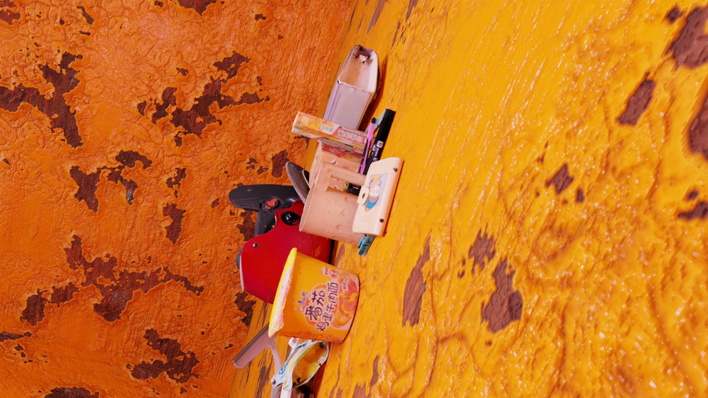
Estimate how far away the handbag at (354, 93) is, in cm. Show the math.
Edge pixels: (371, 49), (342, 126)
Real size across the line of sight ≈ 18.3 cm
Size in pixels = √((371 - 342)² + (126 - 49)²) = 82 px
Focal length ≈ 510 px
Distance = focal length · real size / size in pixels = 510 · 18.3 / 82 = 113.8 cm
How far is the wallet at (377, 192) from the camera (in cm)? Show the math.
Edge pixels: (386, 158), (366, 234)
Real size across the line of sight ≈ 11.6 cm
Size in pixels = √((386 - 366)² + (234 - 158)²) = 79 px
Distance = focal length · real size / size in pixels = 510 · 11.6 / 79 = 74.9 cm
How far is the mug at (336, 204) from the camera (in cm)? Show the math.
Edge pixels: (346, 169), (328, 238)
Real size across the line of sight ≈ 11.6 cm
Size in pixels = √((346 - 328)² + (238 - 169)²) = 71 px
Distance = focal length · real size / size in pixels = 510 · 11.6 / 71 = 83.3 cm
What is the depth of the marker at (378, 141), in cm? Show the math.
Edge pixels: (388, 108), (366, 174)
Real size across the line of sight ≈ 12.0 cm
Size in pixels = √((388 - 366)² + (174 - 108)²) = 70 px
Distance = focal length · real size / size in pixels = 510 · 12.0 / 70 = 87.4 cm
